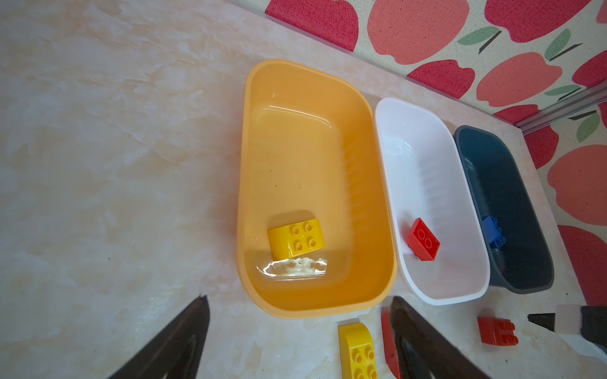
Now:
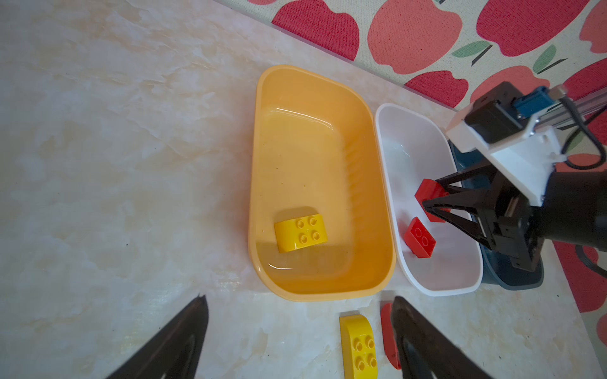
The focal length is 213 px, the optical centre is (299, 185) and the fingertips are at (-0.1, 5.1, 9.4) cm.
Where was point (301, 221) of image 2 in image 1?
[296, 227]
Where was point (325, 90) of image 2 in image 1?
[320, 85]
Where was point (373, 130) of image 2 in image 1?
[373, 127]
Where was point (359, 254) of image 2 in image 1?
[358, 259]
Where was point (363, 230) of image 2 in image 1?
[362, 234]
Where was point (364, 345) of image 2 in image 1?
[364, 356]
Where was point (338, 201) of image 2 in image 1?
[335, 203]
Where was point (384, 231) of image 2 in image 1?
[384, 234]
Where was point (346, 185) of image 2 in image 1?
[345, 185]
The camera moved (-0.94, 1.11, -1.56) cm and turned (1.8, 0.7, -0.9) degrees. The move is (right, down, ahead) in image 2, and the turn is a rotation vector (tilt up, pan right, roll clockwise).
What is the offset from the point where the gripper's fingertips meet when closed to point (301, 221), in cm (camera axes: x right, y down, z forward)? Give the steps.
In image 1: (296, 227)
Lens distortion: small
Corrected for the turn = (296, 227) rotated by (-1.8, -0.7, 0.9) degrees = (293, 234)
Parallax in y = 234 - 221 = 13 px
Pixels from centre = 234 - 185 = 49 px
Depth = (focal length * move down - pixels from centre * move ahead) / parallax = (213 * 1.11 - 49 * (-1.56)) / 13 = (236.43 - (-76.44)) / 13 = 312.87 / 13 = 24.1 cm
Right of the camera ≈ 0.3 cm
Down from the camera ≈ 3.8 cm
From the fingertips = (right, down, depth) - fingertips = (0.3, 3.8, 24.1) - (-0.1, 5.1, 9.4) = (0.4, -1.3, 14.7) cm
Is that point where the fingertips would close? no
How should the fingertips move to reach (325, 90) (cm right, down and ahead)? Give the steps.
In image 1: (320, 85)
Lens distortion: small
Corrected for the turn = (320, 85) rotated by (-1.8, -0.7, 0.9) degrees = (319, 93)
Parallax in x = 319 - 325 = -6 px, too small to triangulate
Depth ≈ 28.9 cm
Right of the camera ≈ 3.5 cm
Down from the camera ≈ -12.1 cm
From the fingertips = (right, down, depth) - fingertips = (3.5, -12.1, 28.9) - (-0.1, 5.1, 9.4) = (3.6, -17.2, 19.5) cm
Is that point where the fingertips would close? no
